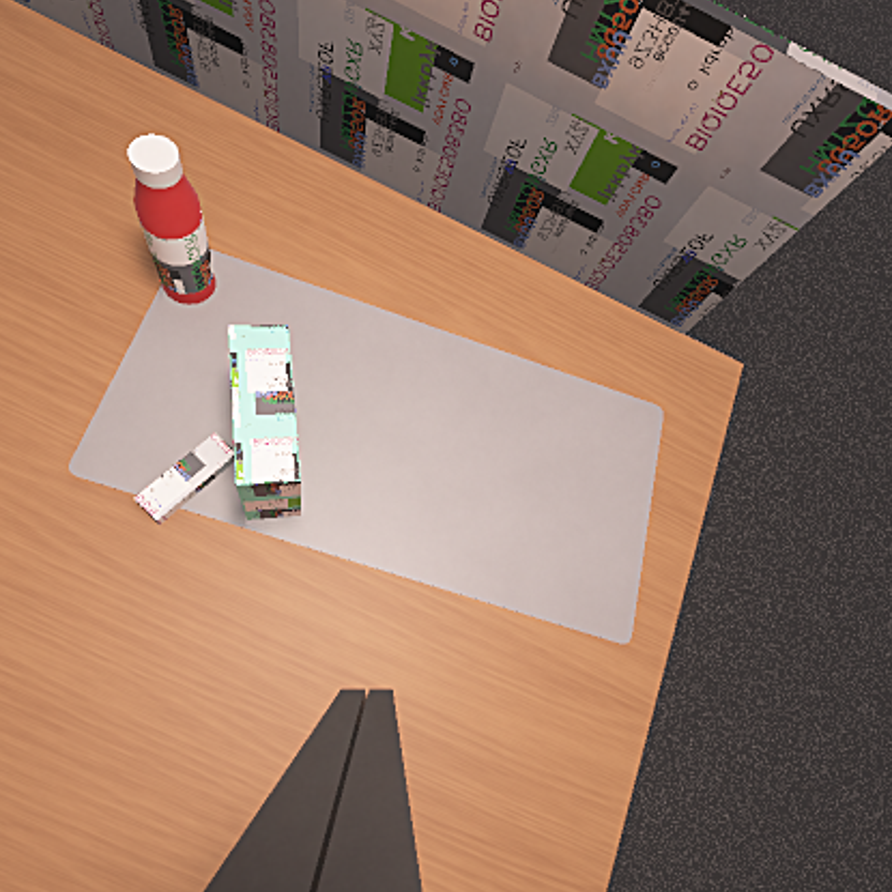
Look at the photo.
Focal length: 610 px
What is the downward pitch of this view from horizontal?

65°

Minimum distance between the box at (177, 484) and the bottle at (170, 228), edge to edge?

120mm

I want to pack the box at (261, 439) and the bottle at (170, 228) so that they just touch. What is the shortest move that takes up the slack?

80mm

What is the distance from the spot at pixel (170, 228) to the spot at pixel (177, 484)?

178mm

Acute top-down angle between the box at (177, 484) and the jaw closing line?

48°

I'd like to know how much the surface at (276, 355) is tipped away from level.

0°

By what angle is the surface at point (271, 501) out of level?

90°

